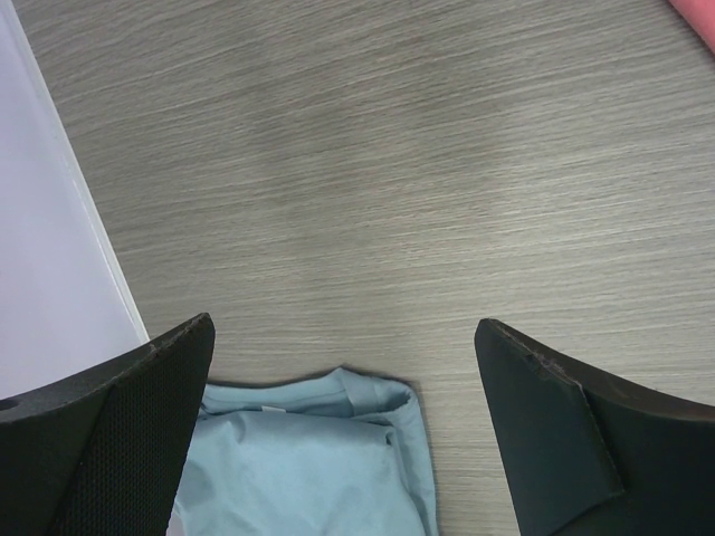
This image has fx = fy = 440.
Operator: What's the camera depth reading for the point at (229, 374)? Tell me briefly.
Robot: About 15.3 inches from the camera.
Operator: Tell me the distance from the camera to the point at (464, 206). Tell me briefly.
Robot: I'd estimate 11.1 inches.
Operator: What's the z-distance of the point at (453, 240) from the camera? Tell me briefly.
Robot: Estimated at 11.5 inches.
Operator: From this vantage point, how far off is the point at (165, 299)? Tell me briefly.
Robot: Roughly 14.8 inches from the viewpoint.
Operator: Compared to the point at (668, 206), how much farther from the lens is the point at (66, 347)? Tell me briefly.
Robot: by 5.0 inches
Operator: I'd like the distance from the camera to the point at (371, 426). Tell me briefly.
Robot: Its depth is about 13.2 inches.
